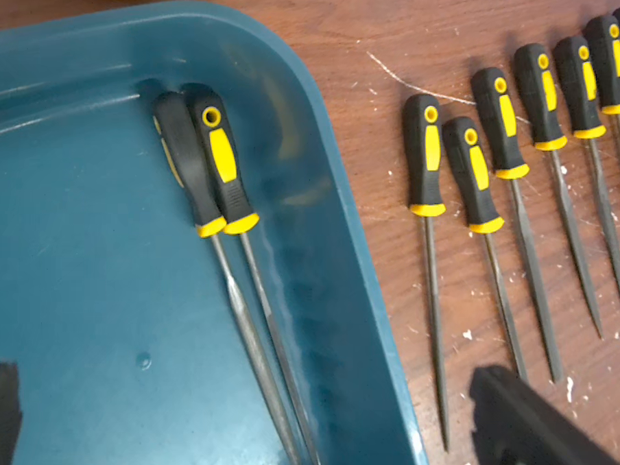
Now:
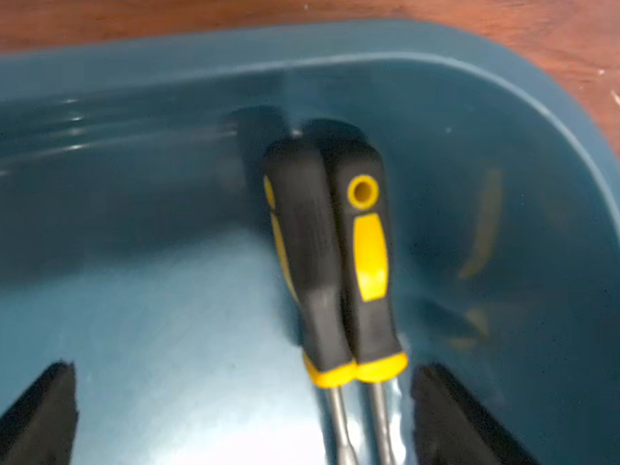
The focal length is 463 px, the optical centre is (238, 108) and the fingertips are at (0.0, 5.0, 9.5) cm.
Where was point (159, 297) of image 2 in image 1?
[100, 203]
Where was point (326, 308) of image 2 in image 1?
[198, 183]
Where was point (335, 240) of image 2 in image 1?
[199, 145]
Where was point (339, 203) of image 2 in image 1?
[198, 124]
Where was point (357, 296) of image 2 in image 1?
[219, 179]
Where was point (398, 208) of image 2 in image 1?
[238, 128]
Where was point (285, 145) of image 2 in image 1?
[163, 95]
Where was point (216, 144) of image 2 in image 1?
[126, 103]
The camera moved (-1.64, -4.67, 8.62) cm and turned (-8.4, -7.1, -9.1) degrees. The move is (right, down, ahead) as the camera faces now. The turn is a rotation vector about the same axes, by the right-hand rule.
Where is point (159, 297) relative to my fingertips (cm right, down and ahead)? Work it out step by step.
Match in image 1: (100, 203)
Lens distortion: small
Corrected for the turn = (100, 203) rotated by (8.4, 7.1, 9.1) degrees = (155, 115)
Parallax in y = 115 − 297 = -182 px
Pixels from centre = 115 − 108 = 7 px
Depth = (focal length × move down − pixels from centre × move ahead) / parallax = (463 × (-4.67) − 7 × 8.62) / (-182) = (-2162.21 − 60.34) / (-182) = -2222.55 / (-182) = 12.2 cm
Right of the camera ≈ -2.1 cm
Down from the camera ≈ 4.6 cm
Offset = (right, down, depth) − fingertips = (-2.1, 4.6, 12.2) − (0.0, 5.0, 9.5) = (-2.1, -0.4, 2.7) cm
Would closing now pinch that exact spot? no
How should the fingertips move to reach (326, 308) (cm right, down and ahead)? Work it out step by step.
Match in image 1: (198, 183)
Lens distortion: small
Corrected for the turn = (198, 183) rotated by (8.4, 7.1, 9.1) degrees = (250, 112)
Parallax in y = 112 − 308 = -196 px
Pixels from centre = 112 − 108 = 4 px
Depth = (focal length × move down − pixels from centre × move ahead) / parallax = (463 × (-4.67) − 4 × 8.62) / (-196) = (-2162.21 − 34.48) / (-196) = -2196.69 / (-196) = 11.2 cm
Right of the camera ≈ 2.1 cm
Down from the camera ≈ 4.5 cm
Offset = (right, down, depth) − fingertips = (2.1, 4.5, 11.2) − (0.0, 5.0, 9.5) = (2.1, -0.5, 1.7) cm
Would closing now pinch that exact spot? no
